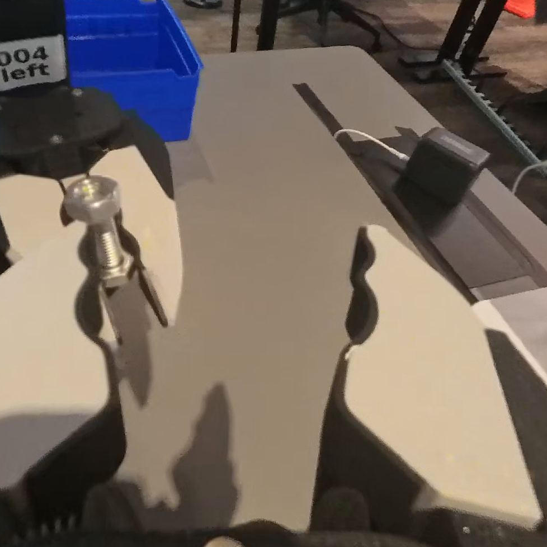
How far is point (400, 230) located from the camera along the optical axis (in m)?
0.524

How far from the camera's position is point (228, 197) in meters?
0.515

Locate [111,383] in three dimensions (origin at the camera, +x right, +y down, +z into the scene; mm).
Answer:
(-27, 18, 73)

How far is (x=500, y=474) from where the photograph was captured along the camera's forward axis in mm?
68

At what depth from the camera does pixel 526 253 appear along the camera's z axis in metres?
0.533

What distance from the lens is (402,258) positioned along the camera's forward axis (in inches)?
4.43

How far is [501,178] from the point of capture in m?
1.940

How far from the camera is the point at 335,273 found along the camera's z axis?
0.468 meters

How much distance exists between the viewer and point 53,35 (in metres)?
0.197

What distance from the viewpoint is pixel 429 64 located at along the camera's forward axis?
2523 mm
